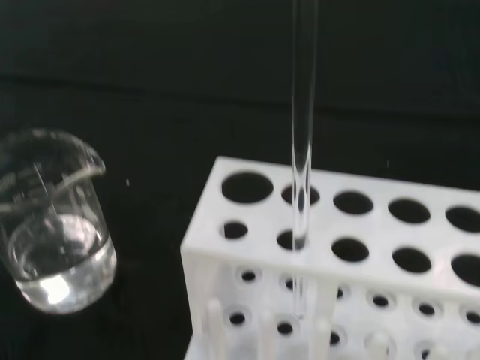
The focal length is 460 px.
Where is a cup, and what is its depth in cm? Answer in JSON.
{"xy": [53, 225], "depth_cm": 27.1}
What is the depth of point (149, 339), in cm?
28.7
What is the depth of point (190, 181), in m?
0.39
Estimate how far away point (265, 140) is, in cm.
43.0
